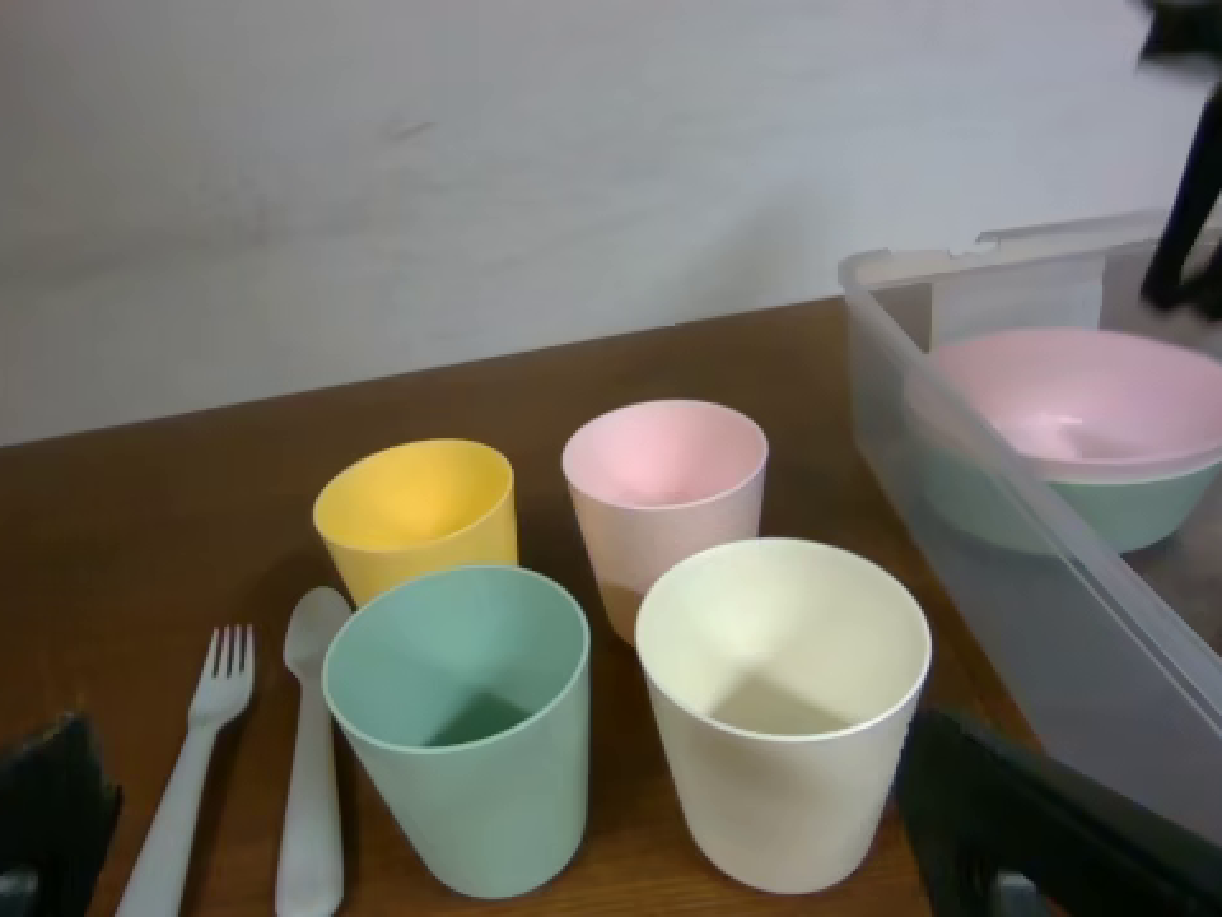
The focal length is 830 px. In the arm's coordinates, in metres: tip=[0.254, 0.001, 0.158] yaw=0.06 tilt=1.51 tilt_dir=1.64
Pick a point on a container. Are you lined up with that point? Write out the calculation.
Container: at (1154, 645)
Spot straight below the gripper: below the image
Error right in the image ≈ 0.138 m
Error up in the image ≈ 0.080 m
Image right, in the arm's axes = (cos(yaw), sin(yaw)) = (cos(0.06), sin(0.06)) = (0.998, 0.060)
Image up, in the arm's axes = (-sin(yaw), cos(yaw)) = (-0.060, 0.998)
Move = error right × image right + error up × image up = 0.138 × (0.998, 0.060) + 0.080 × (-0.060, 0.998) = (0.133, 0.088) m
Target = tip + move = (0.254, 0.001) + (0.133, 0.088) = (0.387, 0.089) m
Distance to move = √(0.133² + 0.088²) = 0.159 m
Lined up (within 0.02 m)? 0.159 ≥ 0.02, so no
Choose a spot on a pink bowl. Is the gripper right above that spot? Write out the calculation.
Pink bowl: at (1108, 403)
Spot straight below the gripper: below the image
Error right in the image ≈ 0.251 m
Error up in the image ≈ 0.270 m
Image right, in the arm's axes = (cos(yaw), sin(yaw)) = (cos(0.06), sin(0.06)) = (0.998, 0.060)
Image up, in the arm's axes = (-sin(yaw), cos(yaw)) = (-0.060, 0.998)
Move = error right × image right + error up × image up = 0.251 × (0.998, 0.060) + 0.270 × (-0.060, 0.998) = (0.234, 0.285) m
Target = tip + move = (0.254, 0.001) + (0.234, 0.285) = (0.488, 0.286) m
Distance to move = √(0.234² + 0.285²) = 0.369 m
Lined up (within 0.02 m)? 0.369 ≥ 0.02, so no
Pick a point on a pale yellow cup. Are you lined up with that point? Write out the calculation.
Pale yellow cup: at (413, 510)
Spot straight below the gripper: below the image
Error right in the image ≈ -0.062 m
Error up in the image ≈ 0.229 m
Image right, in the arm's axes = (cos(yaw), sin(yaw)) = (cos(0.06), sin(0.06)) = (0.998, 0.060)
Image up, in the arm's axes = (-sin(yaw), cos(yaw)) = (-0.060, 0.998)
Move = error right × image right + error up × image up = -0.062 × (0.998, 0.060) + 0.229 × (-0.060, 0.998) = (-0.076, 0.225) m
Target = tip + move = (0.254, 0.001) + (-0.076, 0.225) = (0.178, 0.226) m
Distance to move = √((-0.076)² + 0.225²) = 0.237 m
Lined up (within 0.02 m)? 0.237 ≥ 0.02, so no
